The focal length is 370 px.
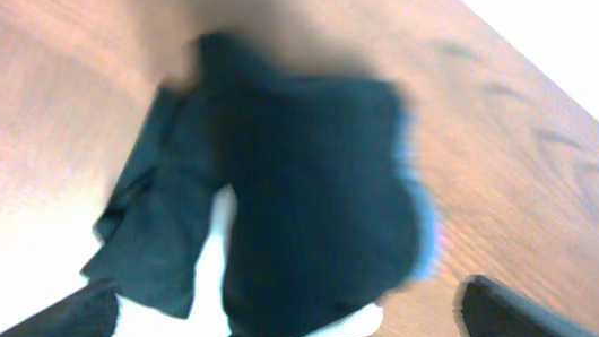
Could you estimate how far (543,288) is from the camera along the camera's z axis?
50.2 cm

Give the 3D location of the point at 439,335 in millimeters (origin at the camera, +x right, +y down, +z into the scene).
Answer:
(161, 193, 428)

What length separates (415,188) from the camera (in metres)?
0.32

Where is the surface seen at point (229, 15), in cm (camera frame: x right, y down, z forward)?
(-6.9, -15.1, 35.8)

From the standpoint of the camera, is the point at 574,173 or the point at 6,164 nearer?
the point at 6,164

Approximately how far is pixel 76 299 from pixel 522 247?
21.50 inches

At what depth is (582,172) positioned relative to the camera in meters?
0.56

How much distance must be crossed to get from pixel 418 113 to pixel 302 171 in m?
0.23

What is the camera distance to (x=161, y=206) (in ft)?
0.86

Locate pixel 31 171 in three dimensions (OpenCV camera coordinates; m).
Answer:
(-0.212, 0.002, 0.282)

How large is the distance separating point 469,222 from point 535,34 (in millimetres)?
280

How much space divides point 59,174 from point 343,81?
0.24m

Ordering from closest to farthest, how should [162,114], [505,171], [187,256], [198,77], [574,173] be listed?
[187,256], [162,114], [198,77], [505,171], [574,173]

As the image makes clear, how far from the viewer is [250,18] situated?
36.6 cm

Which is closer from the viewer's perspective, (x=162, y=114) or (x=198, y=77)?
(x=162, y=114)

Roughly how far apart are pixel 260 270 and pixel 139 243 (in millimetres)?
87

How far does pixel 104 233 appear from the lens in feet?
0.85

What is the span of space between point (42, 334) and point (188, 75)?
0.985ft

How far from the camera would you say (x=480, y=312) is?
8.6 cm

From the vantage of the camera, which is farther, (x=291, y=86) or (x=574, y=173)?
(x=574, y=173)

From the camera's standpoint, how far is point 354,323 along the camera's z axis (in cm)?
34.1

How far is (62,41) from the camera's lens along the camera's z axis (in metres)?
0.30

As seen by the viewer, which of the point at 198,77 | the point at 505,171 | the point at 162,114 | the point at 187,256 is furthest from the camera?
the point at 505,171
